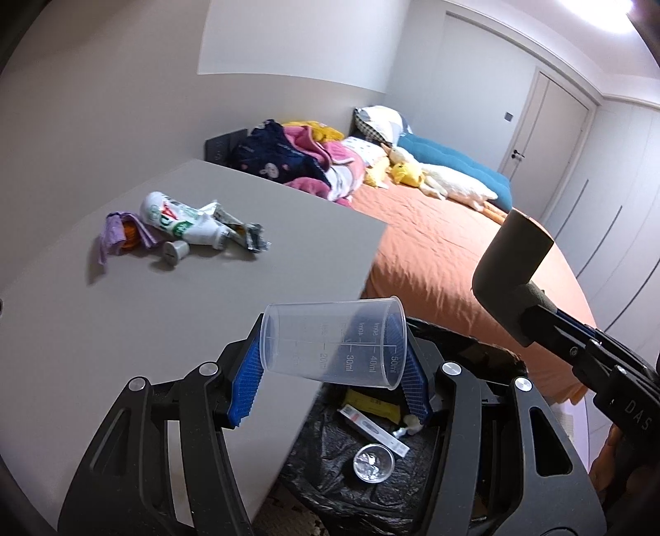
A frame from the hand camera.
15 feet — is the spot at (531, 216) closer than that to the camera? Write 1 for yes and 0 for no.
1
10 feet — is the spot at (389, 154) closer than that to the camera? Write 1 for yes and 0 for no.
1
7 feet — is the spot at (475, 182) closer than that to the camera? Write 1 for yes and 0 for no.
1
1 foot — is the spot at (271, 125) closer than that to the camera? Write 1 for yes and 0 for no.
0
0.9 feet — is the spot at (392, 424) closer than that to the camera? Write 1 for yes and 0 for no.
0
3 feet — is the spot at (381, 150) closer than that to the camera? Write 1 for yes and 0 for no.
0
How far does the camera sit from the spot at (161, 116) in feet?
1.3 feet
